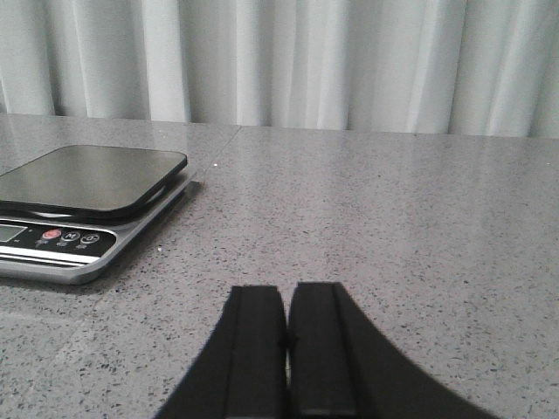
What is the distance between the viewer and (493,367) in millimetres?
234

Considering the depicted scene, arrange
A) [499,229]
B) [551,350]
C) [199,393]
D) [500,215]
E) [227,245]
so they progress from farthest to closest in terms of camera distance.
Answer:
[500,215], [499,229], [227,245], [551,350], [199,393]

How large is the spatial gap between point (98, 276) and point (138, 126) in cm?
43.5

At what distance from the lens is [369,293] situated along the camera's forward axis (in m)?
0.292

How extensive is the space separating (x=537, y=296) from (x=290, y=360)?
10.87 inches

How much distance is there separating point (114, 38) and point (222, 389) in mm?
749

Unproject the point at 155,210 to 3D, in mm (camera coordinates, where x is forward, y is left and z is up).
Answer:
(347, 98, -9)

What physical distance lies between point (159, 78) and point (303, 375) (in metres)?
0.704

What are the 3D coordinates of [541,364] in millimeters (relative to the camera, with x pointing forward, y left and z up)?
(237, -144, -90)

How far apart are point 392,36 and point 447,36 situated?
0.257ft

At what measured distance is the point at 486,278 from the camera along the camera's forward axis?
31.2 cm

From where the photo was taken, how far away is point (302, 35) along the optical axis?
67.3 cm

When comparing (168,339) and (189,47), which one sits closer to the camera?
(168,339)

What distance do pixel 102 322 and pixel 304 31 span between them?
54.9cm

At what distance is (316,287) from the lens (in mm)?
104

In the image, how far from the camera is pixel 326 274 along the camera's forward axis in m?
0.312

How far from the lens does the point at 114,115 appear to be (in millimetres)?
749

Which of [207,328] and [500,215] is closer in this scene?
[207,328]

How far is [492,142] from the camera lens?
2.087 ft

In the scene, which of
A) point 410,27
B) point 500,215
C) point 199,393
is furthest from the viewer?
point 410,27

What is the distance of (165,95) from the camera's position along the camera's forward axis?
0.719 metres

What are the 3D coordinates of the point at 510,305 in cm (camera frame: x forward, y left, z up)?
(28.5, -15.3, -6.9)
